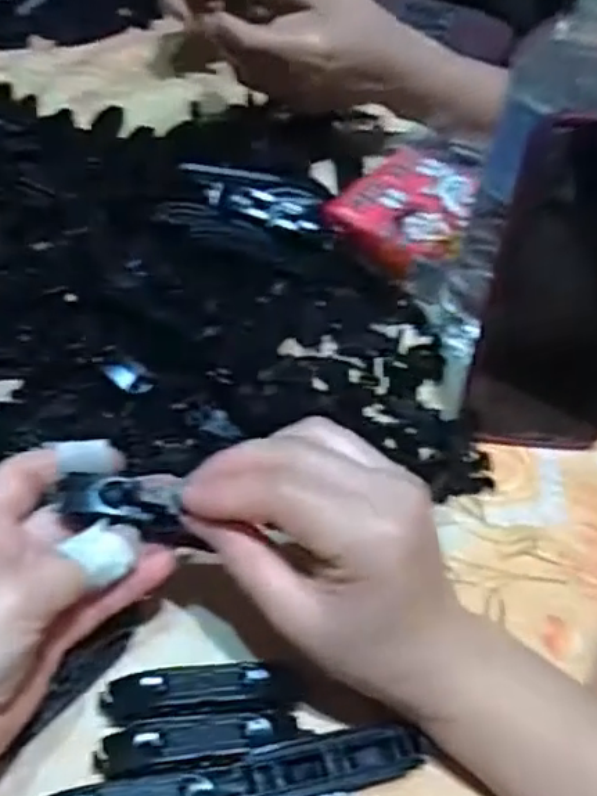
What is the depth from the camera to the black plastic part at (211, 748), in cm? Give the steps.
Edges: (93, 762), (306, 732)
Real span across the view ≈ 7.9 cm
Apparent span = √((306 − 93)² + (762 − 732)²) = 215 px
Focal length ≈ 810 px
Depth = focal length × real span ÷ apparent span = 810 × 7.9 ÷ 215 = 29.8 cm
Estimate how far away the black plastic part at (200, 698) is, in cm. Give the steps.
Edges: (98, 704), (300, 685)
Real span across the view ≈ 7.8 cm
Apparent span = √((300 − 98)² + (704 − 685)²) = 203 px
Depth = focal length × real span ÷ apparent span = 810 × 7.8 ÷ 203 = 31.1 cm
